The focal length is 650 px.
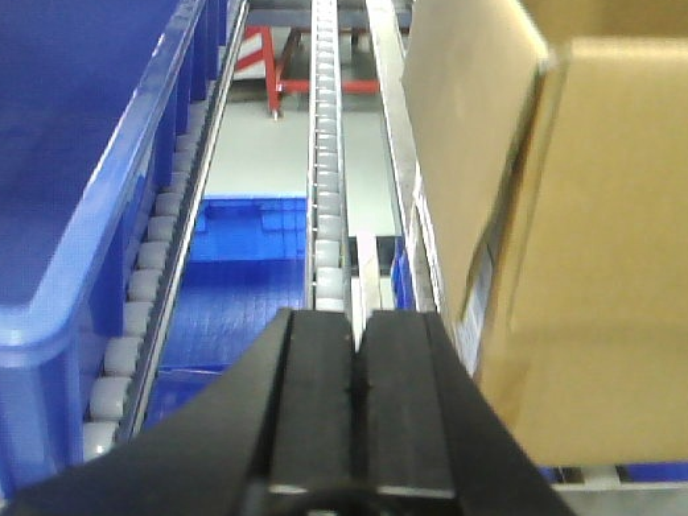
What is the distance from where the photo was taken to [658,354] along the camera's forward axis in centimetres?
30.0

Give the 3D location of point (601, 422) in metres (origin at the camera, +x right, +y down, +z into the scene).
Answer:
(0.130, 0.083, 0.338)

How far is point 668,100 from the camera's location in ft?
0.68

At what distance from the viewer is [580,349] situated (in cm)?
29.4

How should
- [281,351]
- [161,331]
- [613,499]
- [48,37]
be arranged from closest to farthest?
[281,351] < [613,499] < [161,331] < [48,37]

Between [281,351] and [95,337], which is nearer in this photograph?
[281,351]

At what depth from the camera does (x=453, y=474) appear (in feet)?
0.25

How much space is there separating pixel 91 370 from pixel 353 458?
367mm

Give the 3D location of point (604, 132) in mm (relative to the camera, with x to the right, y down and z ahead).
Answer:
(86, -41, 214)

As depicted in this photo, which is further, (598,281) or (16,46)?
(16,46)

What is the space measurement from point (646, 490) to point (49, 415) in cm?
32.0

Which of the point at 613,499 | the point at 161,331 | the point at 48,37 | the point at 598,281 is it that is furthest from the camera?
the point at 48,37

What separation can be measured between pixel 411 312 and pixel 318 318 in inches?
0.65

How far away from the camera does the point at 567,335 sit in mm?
285

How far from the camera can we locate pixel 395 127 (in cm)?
63.0

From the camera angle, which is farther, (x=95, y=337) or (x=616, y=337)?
(x=95, y=337)

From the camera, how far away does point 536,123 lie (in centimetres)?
21.7

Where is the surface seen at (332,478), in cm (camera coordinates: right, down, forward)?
(-0.1, 2.7, 8.2)

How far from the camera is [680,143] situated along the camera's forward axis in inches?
8.56

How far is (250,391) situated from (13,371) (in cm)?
24.1

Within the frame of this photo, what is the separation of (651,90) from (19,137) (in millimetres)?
598

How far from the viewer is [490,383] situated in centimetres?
30.5

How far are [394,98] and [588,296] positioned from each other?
455mm
